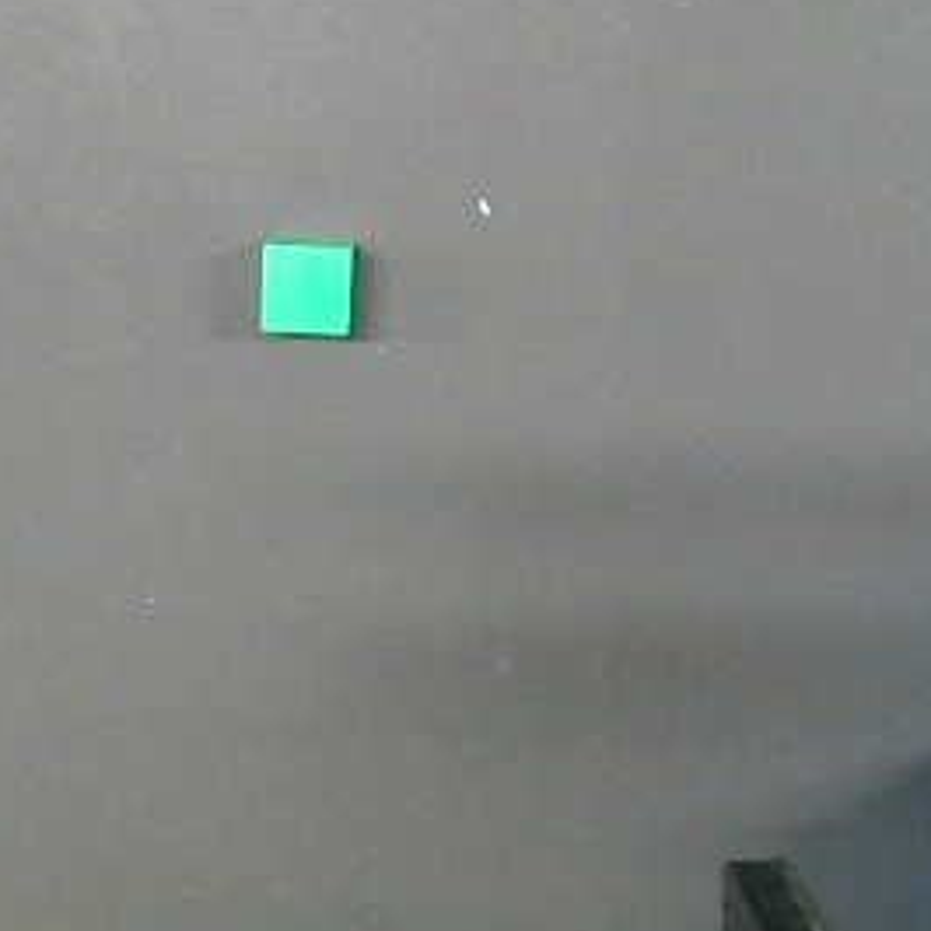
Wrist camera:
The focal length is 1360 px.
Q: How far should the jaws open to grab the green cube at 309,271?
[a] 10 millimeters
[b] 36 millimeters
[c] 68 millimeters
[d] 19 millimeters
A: [b] 36 millimeters
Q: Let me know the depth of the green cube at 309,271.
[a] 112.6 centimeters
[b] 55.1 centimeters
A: [b] 55.1 centimeters
